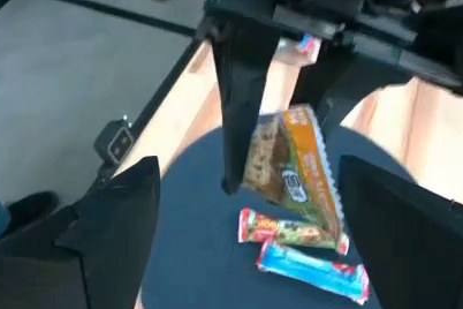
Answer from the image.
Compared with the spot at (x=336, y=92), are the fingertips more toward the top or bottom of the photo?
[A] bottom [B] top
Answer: A
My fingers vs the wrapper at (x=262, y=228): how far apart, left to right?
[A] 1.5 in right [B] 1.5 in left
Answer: A
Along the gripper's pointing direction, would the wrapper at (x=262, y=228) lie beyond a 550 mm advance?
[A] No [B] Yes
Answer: A
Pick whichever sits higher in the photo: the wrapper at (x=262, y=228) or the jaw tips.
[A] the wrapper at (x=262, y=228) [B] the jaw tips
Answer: B
